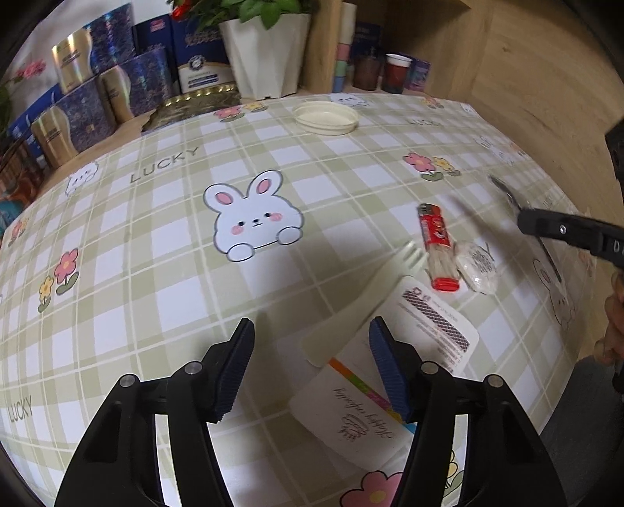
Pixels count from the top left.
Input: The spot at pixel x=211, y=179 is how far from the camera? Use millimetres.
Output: 211 mm.
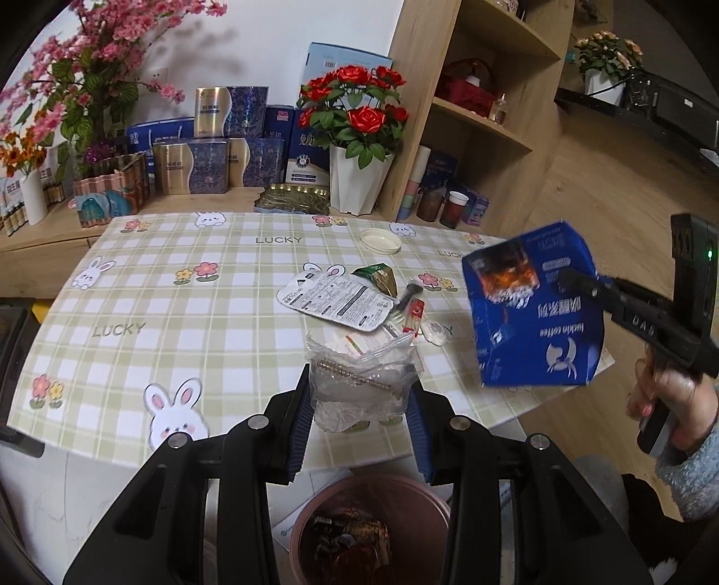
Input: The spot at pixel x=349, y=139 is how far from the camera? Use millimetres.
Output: 557 mm.
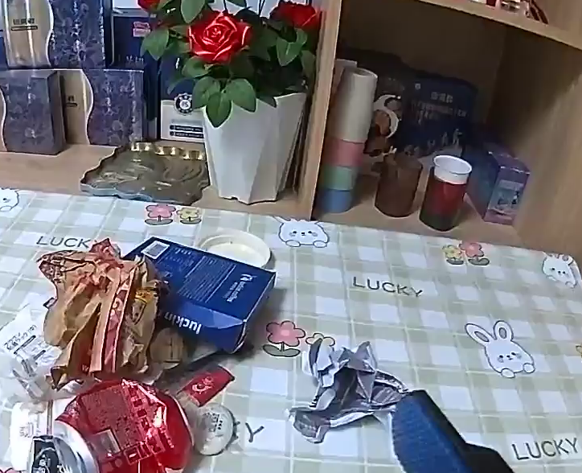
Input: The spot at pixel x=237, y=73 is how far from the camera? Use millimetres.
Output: 658 mm.
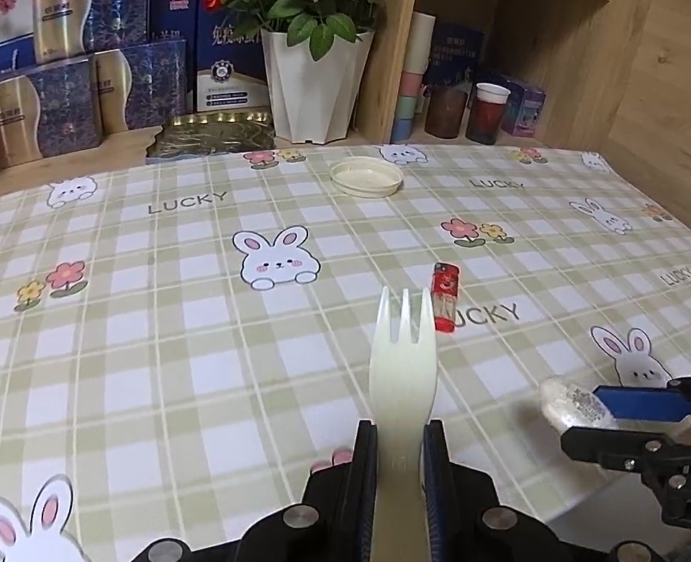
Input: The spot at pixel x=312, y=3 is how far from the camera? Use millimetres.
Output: 526 mm.
